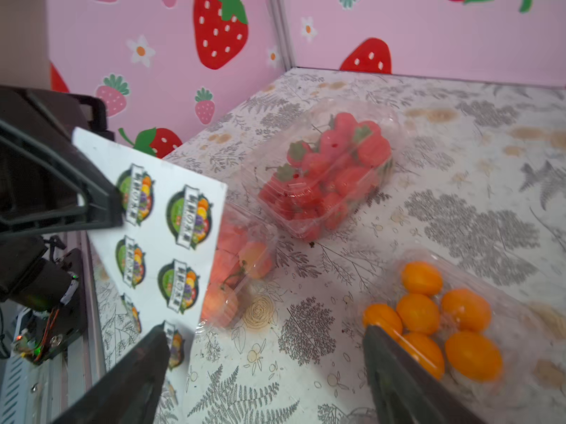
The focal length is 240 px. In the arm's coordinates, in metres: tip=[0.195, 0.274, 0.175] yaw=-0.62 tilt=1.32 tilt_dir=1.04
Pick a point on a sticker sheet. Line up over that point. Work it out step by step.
Sticker sheet: pixel (158, 239)
Going straight down, the gripper lands at: (323, 421)
Error right in the picture ~ -0.029 m
Error up in the picture ~ 0.021 m
Picture right, in the arm's axes = (cos(yaw), sin(yaw)) = (cos(-0.62), sin(-0.62)) = (0.814, -0.581)
Picture up, in the arm's axes = (-sin(yaw), cos(yaw)) = (0.581, 0.814)
Move = error right * picture right + error up * picture up = -0.029 * (0.814, -0.581) + 0.021 * (0.581, 0.814) = (-0.011, 0.034) m
Target = tip + move = (0.195, 0.274) + (-0.011, 0.034) = (0.184, 0.308) m
Distance to move = sqrt((-0.011)**2 + 0.034**2) = 0.036 m
Lined up already (within 0.02 m)? 0.036 >= 0.02, so no
